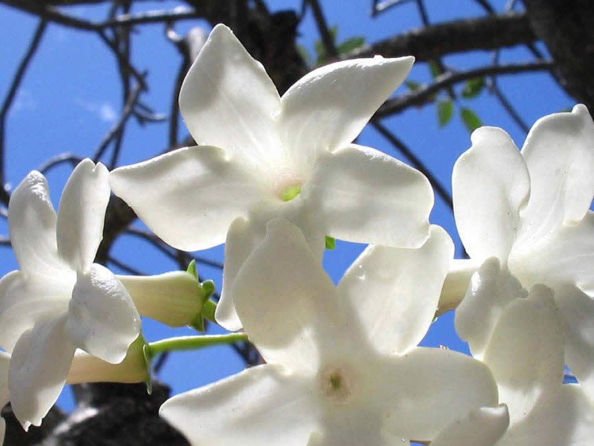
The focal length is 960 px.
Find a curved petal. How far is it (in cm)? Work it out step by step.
Position in the image: (189, 194)
Edges: (113, 191), (269, 194)
Apparent size = √((269 - 113)² + (194 - 191)²) = 156 px
True size ≈ 2.2 cm
Distance = focal length · true size / apparent size = 960 · 2.2 / 156 = 13.5 cm
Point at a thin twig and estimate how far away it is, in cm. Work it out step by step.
Position in the image: (453, 79)
Edges: (375, 112), (551, 61)
Apparent size = √((551 - 375)² + (112 - 61)²) = 183 px
True size ≈ 5.9 cm
Distance = focal length · true size / apparent size = 960 · 5.9 / 183 = 31.0 cm
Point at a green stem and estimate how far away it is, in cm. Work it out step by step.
Position in the image: (192, 342)
Edges: (146, 349), (246, 335)
Apparent size = √((246 - 146)² + (349 - 335)²) = 101 px
True size ≈ 1.6 cm
Distance = focal length · true size / apparent size = 960 · 1.6 / 101 = 15.2 cm
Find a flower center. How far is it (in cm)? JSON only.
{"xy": [338, 382], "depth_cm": 13.7}
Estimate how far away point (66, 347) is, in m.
0.135
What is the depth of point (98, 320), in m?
0.129
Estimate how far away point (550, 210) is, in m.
0.151
